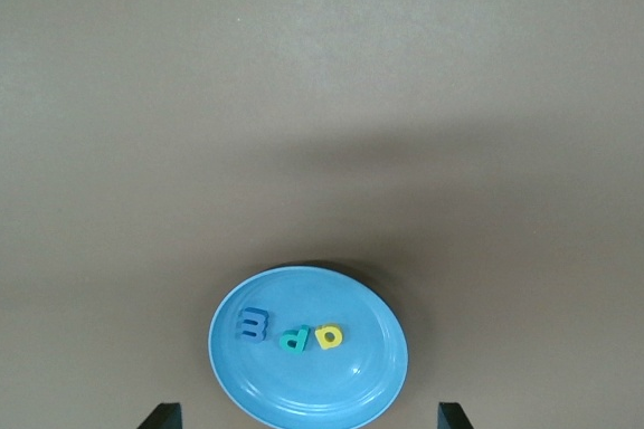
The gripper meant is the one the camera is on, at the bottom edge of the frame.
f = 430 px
How far in front of the end effector tip, along its axis, is the blue plate at [312, 400]? Answer in a sentence.
Looking down the gripper's axis, the fingertips are behind the blue plate at [312, 400] by 289 mm.

